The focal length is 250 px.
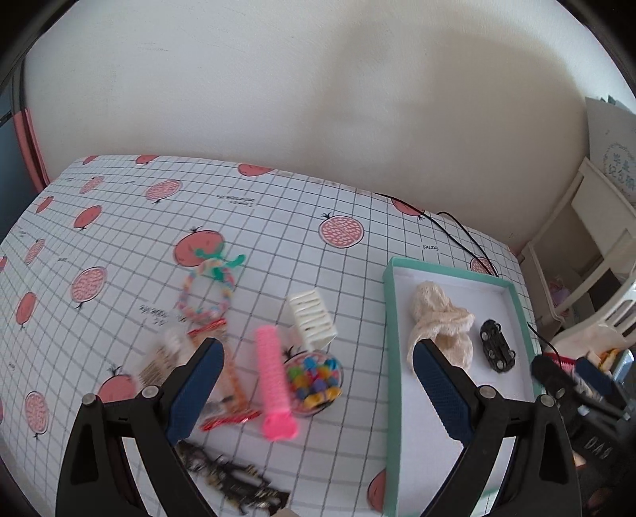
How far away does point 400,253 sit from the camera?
339 mm

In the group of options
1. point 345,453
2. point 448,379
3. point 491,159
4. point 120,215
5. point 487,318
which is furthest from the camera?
point 491,159

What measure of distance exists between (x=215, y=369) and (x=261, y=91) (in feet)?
1.573

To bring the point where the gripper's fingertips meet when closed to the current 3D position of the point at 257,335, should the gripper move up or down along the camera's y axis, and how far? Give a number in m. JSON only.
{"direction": "down", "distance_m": 0.022}

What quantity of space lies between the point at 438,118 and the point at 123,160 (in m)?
0.707

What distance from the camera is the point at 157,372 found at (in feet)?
0.515

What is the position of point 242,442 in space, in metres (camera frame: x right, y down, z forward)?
(-0.067, 0.151, 0.173)

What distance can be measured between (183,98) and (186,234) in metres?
0.367

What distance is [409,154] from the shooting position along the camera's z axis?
40.9cm

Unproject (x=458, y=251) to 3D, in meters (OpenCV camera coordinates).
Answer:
(0.243, -0.038, 0.367)

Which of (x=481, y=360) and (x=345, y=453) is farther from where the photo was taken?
(x=481, y=360)

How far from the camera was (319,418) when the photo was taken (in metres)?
0.198

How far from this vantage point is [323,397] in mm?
179

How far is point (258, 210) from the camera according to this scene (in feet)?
1.153

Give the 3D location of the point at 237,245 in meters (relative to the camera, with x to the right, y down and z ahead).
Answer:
(-0.103, -0.036, 0.305)

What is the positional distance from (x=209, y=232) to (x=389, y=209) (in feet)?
0.955

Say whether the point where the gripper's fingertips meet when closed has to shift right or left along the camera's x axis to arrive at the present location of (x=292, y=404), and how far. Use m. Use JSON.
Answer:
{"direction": "left", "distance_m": 0.022}

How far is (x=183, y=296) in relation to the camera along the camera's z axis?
24.2 centimetres

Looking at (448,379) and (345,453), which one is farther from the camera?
(345,453)

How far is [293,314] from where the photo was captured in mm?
212

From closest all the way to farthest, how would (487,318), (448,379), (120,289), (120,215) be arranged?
(448,379) < (120,289) < (487,318) < (120,215)

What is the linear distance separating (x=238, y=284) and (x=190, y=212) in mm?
158

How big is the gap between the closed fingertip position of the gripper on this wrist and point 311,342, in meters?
0.071

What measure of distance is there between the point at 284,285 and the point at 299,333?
0.287 feet

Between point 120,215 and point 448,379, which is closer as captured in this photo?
point 448,379

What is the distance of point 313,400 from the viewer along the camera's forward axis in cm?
18.1

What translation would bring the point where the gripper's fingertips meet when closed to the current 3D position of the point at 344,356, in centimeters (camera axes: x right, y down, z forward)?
(2.8, 5.0, 10.9)
